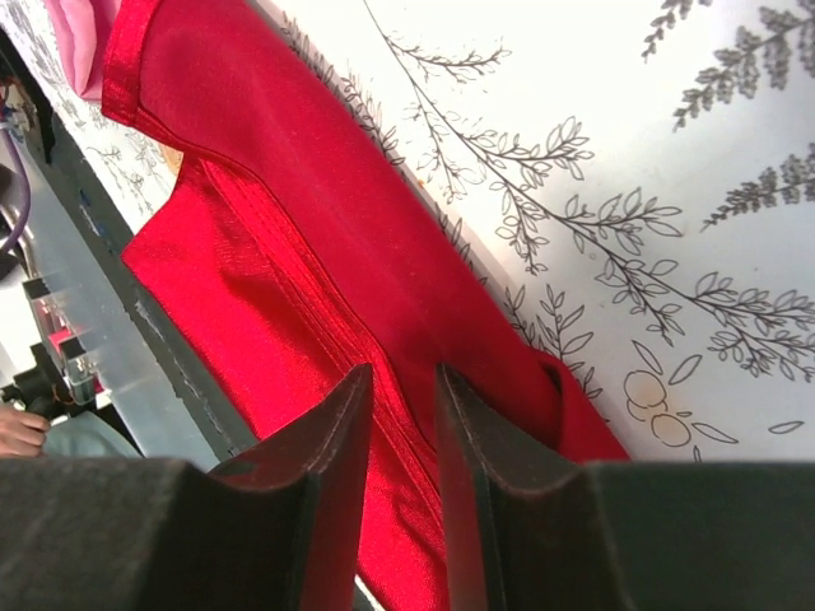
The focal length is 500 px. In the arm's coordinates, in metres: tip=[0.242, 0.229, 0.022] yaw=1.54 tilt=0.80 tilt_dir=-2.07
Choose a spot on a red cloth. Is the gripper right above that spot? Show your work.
Red cloth: pixel (293, 257)
Spot straight below the gripper: (408, 371)
Error right in the picture ≈ -0.054 m
Error up in the picture ≈ 0.021 m
Picture right, in the arm's axes = (cos(yaw), sin(yaw)) = (cos(1.54), sin(1.54)) = (0.031, 1.000)
Picture up, in the arm's axes = (-sin(yaw), cos(yaw)) = (-1.000, 0.031)
Move = error right × picture right + error up × picture up = -0.054 × (0.031, 1.000) + 0.021 × (-1.000, 0.031) = (-0.023, -0.053) m
Target = tip + move = (0.242, 0.229) + (-0.023, -0.053) = (0.219, 0.176) m
Length of the move = √((-0.023)² + (-0.053)²) = 0.058 m
Lined up (within 0.02 m)? 0.058 ≥ 0.02, so no
